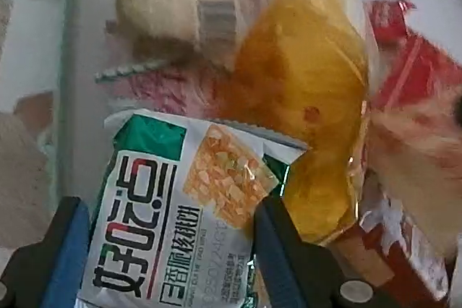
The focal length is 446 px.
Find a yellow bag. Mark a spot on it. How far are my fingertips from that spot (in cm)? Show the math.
Where the fingertips would meet: at (166, 211), depth: about 13.1 cm
Yellow bag: at (304, 97), depth: about 15.1 cm
Forward = object depth - fingertip depth = 15.1 - 13.1 = 2.0 cm
Right of the fingertips: about 4.8 cm
Down from the fingertips: about -3.4 cm
Total distance = sqrt(forward^2 + right^2 + down^2) = sqrt(2.0^2 + 4.8^2 + (-3.4)^2) = 6.2 cm
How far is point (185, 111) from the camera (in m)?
0.166
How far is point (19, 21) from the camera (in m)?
0.211
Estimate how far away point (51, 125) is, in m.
0.196
